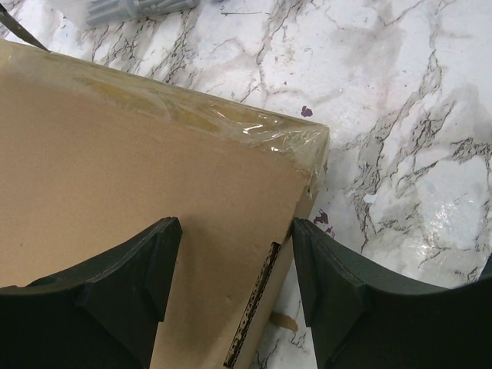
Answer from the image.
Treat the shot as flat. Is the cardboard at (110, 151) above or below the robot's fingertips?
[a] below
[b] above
b
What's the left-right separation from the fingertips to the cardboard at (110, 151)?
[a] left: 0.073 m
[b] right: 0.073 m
a
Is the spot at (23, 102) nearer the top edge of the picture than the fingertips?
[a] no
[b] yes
b
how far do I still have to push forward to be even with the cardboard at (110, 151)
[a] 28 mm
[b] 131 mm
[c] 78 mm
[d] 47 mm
d
